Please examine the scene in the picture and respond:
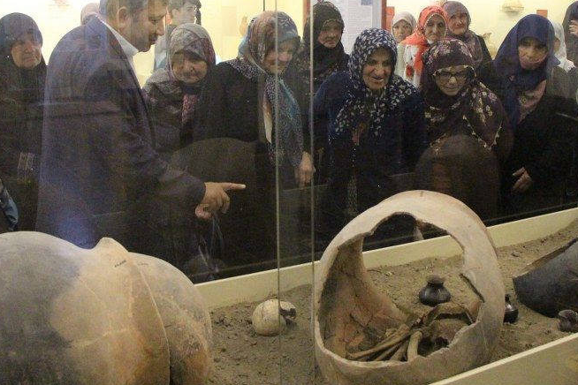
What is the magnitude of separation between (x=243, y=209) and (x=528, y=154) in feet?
4.22

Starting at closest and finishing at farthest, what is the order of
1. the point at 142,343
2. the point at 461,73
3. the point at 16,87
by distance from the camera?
1. the point at 16,87
2. the point at 142,343
3. the point at 461,73

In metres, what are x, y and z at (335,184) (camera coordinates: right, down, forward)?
(0.13, -0.02, 2.24)

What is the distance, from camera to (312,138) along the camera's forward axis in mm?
2076

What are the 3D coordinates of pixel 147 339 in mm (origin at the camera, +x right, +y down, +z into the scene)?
(-327, 340, 1888)

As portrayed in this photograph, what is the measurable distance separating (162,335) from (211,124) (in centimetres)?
51

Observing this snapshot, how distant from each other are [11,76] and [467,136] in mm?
1519

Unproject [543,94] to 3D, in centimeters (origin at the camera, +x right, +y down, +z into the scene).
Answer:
(90, -34, 270)

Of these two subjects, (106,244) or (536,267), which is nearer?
(106,244)

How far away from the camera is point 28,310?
65.6 inches

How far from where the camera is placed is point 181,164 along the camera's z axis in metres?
1.78

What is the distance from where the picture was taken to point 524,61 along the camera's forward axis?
2617 mm

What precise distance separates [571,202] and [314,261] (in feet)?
3.73

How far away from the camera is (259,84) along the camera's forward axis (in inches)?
73.5

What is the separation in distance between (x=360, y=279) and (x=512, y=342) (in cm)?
58

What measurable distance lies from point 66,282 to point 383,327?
4.55ft

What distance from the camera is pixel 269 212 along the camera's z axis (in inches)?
76.4

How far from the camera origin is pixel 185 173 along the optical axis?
5.86 ft

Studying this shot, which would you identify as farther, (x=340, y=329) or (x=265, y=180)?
(x=340, y=329)

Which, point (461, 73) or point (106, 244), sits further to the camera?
point (461, 73)

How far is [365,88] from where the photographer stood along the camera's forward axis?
224 centimetres

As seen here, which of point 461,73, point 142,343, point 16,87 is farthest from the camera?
point 461,73

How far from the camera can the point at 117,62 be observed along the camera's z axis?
1.64 metres
